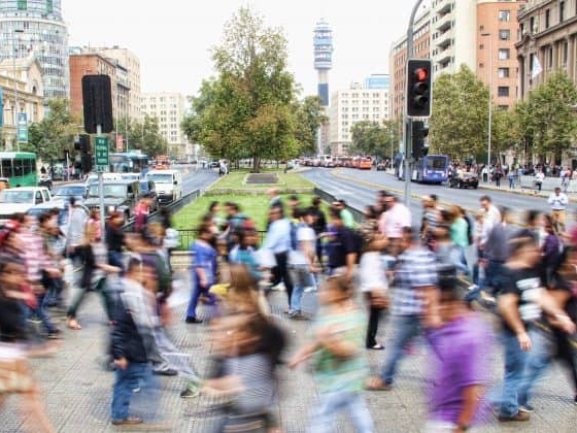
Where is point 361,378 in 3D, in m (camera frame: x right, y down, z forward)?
(0.58, 1.30, 5.18)

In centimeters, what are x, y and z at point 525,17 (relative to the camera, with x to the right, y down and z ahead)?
(2779, -2336, 7691)

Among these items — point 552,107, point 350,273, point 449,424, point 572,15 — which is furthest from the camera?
point 572,15

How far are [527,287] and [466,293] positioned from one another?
6031 mm

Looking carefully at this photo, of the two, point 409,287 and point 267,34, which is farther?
point 267,34

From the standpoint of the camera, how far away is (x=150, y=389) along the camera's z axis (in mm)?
6440

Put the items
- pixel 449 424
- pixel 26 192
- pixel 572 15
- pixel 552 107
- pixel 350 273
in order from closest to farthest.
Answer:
1. pixel 449 424
2. pixel 350 273
3. pixel 26 192
4. pixel 552 107
5. pixel 572 15

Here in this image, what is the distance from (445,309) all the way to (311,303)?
6.61m

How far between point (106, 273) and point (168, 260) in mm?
1243

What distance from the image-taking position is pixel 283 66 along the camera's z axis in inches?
2171

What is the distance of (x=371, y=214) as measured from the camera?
42.3ft

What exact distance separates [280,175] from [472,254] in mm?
40981

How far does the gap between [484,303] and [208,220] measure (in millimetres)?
5143

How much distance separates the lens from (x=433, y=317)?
5.38 metres

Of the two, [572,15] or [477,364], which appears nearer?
[477,364]

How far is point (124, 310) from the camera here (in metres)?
5.95

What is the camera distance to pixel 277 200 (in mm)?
11181

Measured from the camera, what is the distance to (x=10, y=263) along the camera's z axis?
581cm

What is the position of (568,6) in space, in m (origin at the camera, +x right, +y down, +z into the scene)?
(28.30, -21.24, 66.67)

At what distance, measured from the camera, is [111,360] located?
775cm

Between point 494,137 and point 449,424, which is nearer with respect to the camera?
point 449,424

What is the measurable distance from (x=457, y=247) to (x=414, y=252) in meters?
4.64

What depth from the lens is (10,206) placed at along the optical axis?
21149 millimetres
